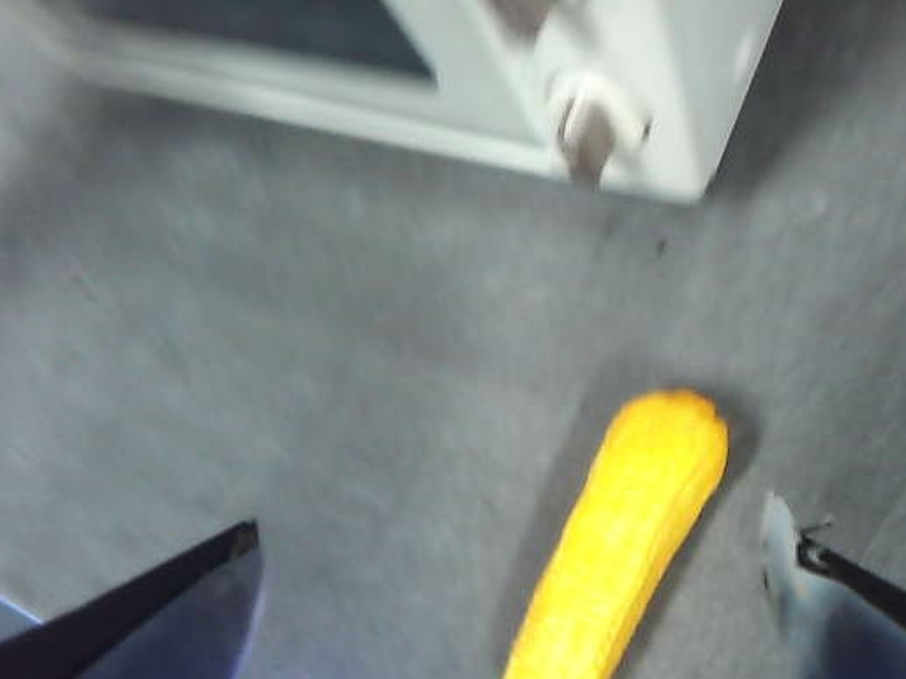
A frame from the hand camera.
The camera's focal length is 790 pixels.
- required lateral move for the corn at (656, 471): Right
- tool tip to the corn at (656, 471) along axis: 12.5 cm
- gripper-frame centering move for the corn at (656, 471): 4.7 cm to the right, then 5.1 cm down
